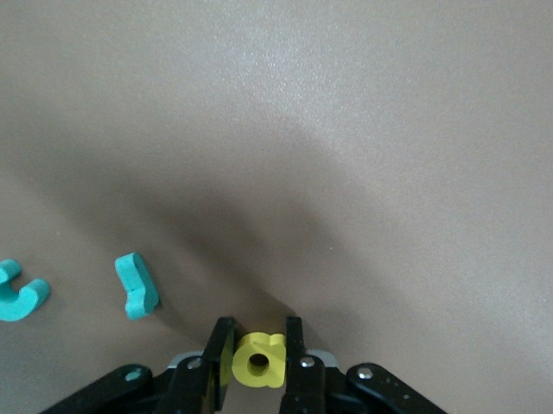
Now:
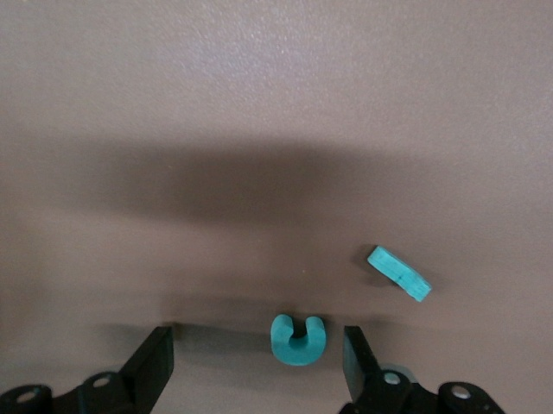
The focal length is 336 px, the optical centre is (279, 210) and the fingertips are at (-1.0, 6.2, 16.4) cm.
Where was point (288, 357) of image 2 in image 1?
out of view
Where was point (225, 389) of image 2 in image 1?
out of view
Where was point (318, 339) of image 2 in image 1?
[26, 301]
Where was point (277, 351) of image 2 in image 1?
out of view
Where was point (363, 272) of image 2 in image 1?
[106, 264]
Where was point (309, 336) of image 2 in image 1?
[20, 295]
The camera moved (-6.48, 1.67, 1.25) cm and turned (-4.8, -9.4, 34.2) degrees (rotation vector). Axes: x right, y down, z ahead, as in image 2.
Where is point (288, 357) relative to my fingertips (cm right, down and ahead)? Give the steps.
Match in image 1: out of view, so can't triangulate
Depth by eye ~ 14.8 cm
Right of the camera = (x - centre x) * depth / focal length = (288 - 279) * 14.8 / 336 = 0.4 cm
Down from the camera = (y - centre y) * depth / focal length = (357 - 210) * 14.8 / 336 = 6.5 cm
Offset = (right, down, depth) - fingertips = (0.4, 6.5, 14.8) - (-1.0, 6.2, 16.4) = (1.4, 0.3, -1.6) cm
Would the fingertips close on that exact spot? yes
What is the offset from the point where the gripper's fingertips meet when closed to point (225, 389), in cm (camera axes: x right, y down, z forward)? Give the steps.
Match in image 1: out of view, so can't triangulate
Depth by eye ~ 16.0 cm
Right of the camera = (x - centre x) * depth / focal length = (225 - 279) * 16.0 / 336 = -2.6 cm
Down from the camera = (y - centre y) * depth / focal length = (389 - 210) * 16.0 / 336 = 8.5 cm
Offset = (right, down, depth) - fingertips = (-2.6, 8.5, 16.0) - (-1.0, 6.2, 16.4) = (-1.6, 2.3, -0.4) cm
Would the fingertips close on that exact spot? no
